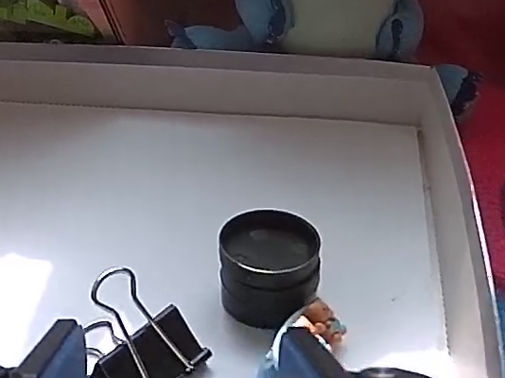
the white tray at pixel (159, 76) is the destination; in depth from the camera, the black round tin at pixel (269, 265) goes farther
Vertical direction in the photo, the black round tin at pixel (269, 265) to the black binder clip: down.
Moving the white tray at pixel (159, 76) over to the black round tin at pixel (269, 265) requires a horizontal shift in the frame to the right.
